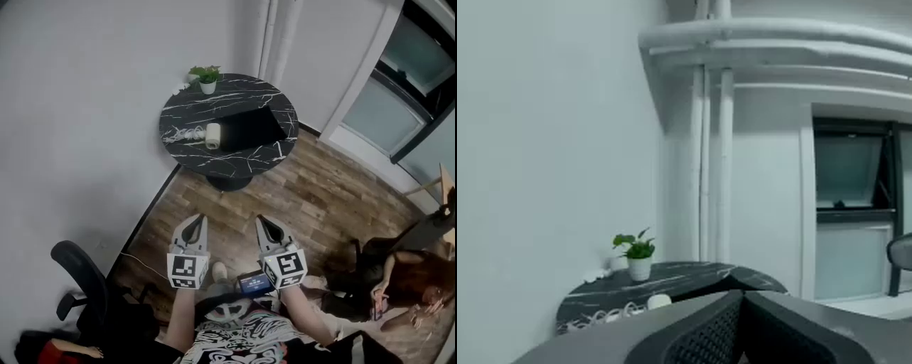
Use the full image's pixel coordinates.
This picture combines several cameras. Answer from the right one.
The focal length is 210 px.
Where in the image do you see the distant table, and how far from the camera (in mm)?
(692, 277), 860 mm

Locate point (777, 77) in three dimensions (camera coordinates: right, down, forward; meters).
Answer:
(0.670, -0.818, 1.391)

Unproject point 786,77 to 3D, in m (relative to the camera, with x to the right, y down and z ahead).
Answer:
(0.739, -0.817, 1.363)

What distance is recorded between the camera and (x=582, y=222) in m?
0.833

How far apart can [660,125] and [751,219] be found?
3.091 ft

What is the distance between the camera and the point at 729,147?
4.201ft

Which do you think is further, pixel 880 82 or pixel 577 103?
pixel 880 82

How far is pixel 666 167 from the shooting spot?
1572 mm

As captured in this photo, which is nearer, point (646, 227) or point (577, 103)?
point (577, 103)

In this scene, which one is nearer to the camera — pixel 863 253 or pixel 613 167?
pixel 613 167

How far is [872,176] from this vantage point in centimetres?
146.9

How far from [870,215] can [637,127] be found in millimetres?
1903

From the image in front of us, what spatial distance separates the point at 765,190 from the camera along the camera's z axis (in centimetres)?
134.3

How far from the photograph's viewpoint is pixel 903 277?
1.098m

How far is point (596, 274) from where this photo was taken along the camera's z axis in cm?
86.0

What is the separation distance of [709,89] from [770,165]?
676 mm

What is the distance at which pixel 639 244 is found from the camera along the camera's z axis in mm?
870

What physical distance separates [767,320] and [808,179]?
1442 mm
